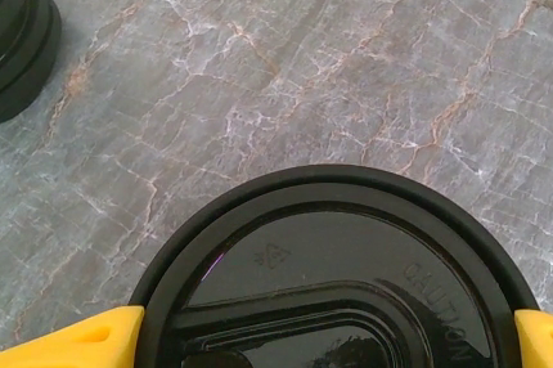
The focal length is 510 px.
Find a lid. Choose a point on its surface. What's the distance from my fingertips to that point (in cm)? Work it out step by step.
Where the fingertips would meet: at (329, 340), depth: about 9.4 cm
Lid: at (327, 319), depth: about 9.1 cm
Forward = object depth - fingertip depth = 9.1 - 9.4 = -0.3 cm
Right of the fingertips: about 0.0 cm
Down from the fingertips: about -0.5 cm
Total distance = sqrt(forward^2 + right^2 + down^2) = sqrt((-0.3)^2 + 0.0^2 + (-0.5)^2) = 0.6 cm
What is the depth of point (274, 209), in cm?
10.0
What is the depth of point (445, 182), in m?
0.22
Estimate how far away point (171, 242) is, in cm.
9.9
